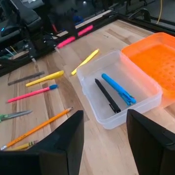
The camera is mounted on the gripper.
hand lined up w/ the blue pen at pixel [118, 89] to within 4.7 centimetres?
No.

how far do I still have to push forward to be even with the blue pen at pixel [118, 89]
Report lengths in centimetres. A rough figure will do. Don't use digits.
Twenty-three centimetres.

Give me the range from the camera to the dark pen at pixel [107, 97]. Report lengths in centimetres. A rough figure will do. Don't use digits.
Thirty-six centimetres.

